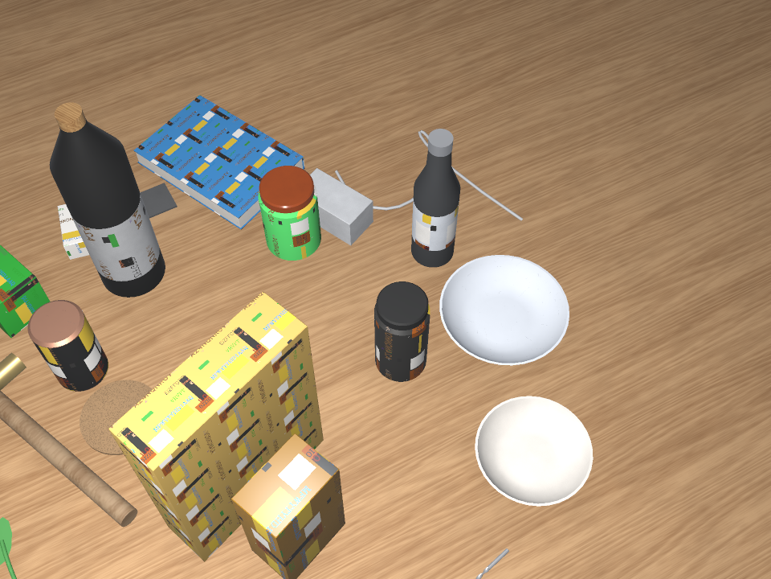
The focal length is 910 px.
> I'd like the distance from the camera to the box at pixel (291,507). Roughly is fine.
0.9 m
> Along the viewing direction, how far away is the tile at pixel (157,200)? Roughly is fine.
1.3 m
> Which is farther away in this picture, the spot at (303,436) or the bowl at pixel (504,310)?
the bowl at pixel (504,310)
> At what distance from the camera does the jar at pixel (290,212) appear? Roughly is fine.
1.2 m
> In the actual world, the bowl at pixel (504,310) is how far from the tile at pixel (157,200)? Roughly is fine.
0.5 m
> I need to know which of the spot at (649,111) and the spot at (479,545) is farther from the camera.
the spot at (649,111)
> What's the camera depth reading for the spot at (576,486)? Roughly is fine.
1.1 m
